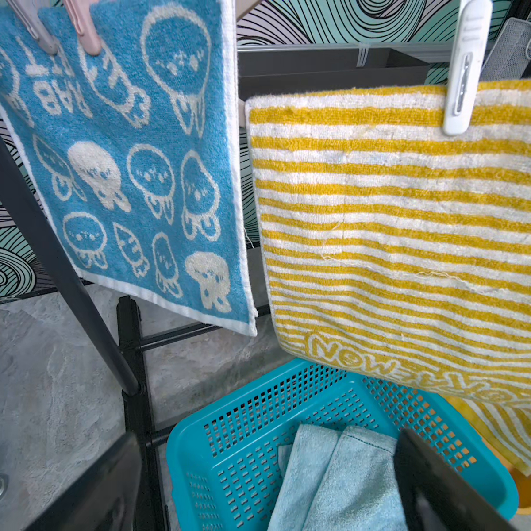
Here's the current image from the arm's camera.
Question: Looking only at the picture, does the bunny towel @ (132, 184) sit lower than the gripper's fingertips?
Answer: No.

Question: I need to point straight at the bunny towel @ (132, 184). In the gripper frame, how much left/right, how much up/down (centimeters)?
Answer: 11.8 cm to the left, 3.4 cm up.

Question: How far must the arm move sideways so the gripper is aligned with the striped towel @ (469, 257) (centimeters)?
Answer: 13.7 cm to the right.

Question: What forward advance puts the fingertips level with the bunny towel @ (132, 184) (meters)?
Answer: 0.203 m.

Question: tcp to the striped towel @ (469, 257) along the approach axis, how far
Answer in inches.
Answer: 4.8 in.

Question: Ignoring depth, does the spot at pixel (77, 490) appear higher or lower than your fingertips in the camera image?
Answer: Lower.

